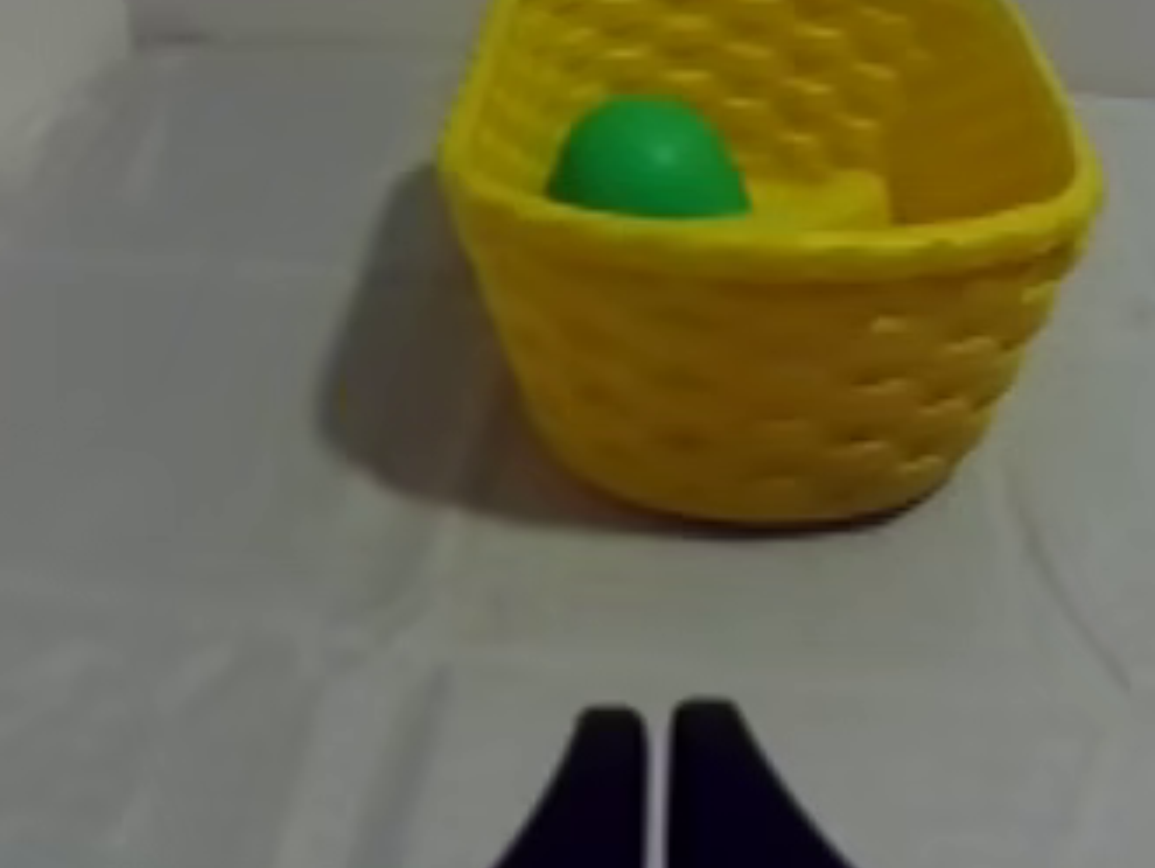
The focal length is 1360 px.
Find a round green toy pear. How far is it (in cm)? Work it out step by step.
Position in the image: (645, 159)
Opposite edges: (561, 155), (729, 155)
Apparent size = 729 - 561 = 168 px
Physical size ≈ 5.6 cm
Distance from the camera = focal length * physical size / apparent size = 1360 * 5.6 / 168 = 45.3 cm
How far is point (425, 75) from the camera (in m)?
0.648
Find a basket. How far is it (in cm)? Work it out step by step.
Position in the image: (768, 355)
Opposite edges: (442, 164), (1056, 287)
Apparent size = sqrt((1056 - 442)^2 + (287 - 164)^2) = 626 px
Physical size ≈ 16.1 cm
Distance from the camera = focal length * physical size / apparent size = 1360 * 16.1 / 626 = 35.0 cm
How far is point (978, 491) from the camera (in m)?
0.405
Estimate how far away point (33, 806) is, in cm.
30.9
